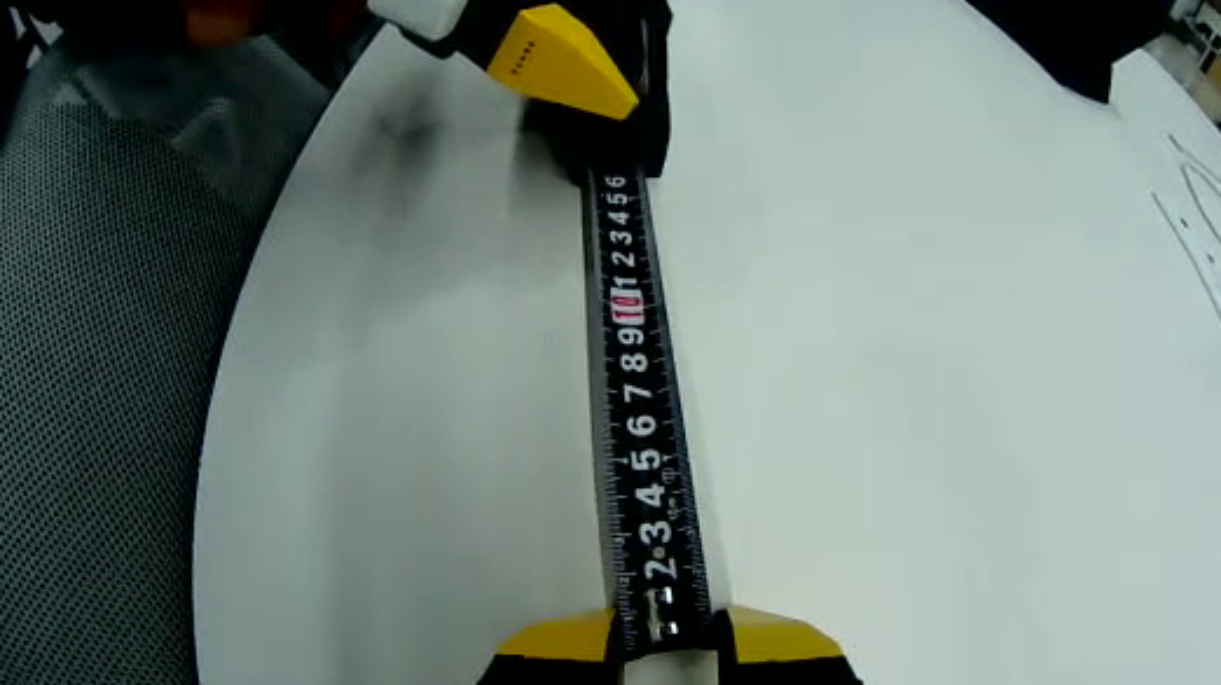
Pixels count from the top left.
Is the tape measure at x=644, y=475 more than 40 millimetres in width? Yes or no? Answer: No.
